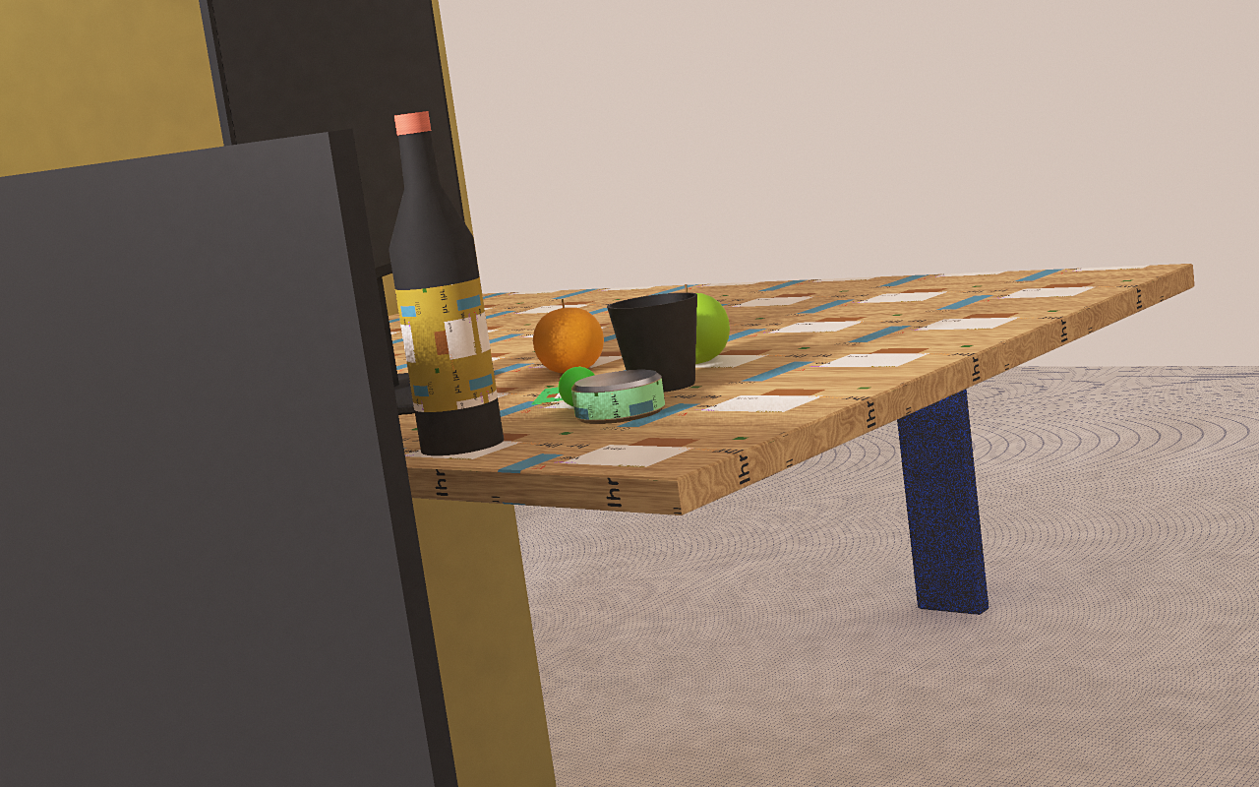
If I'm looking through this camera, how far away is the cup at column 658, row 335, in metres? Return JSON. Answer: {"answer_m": 1.69}
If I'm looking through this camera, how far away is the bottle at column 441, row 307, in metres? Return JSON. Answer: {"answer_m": 1.51}
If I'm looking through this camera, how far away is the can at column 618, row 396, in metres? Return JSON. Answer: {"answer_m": 1.57}
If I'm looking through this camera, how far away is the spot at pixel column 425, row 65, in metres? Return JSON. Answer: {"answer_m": 2.05}
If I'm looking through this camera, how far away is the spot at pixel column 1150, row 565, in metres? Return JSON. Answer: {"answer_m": 3.87}
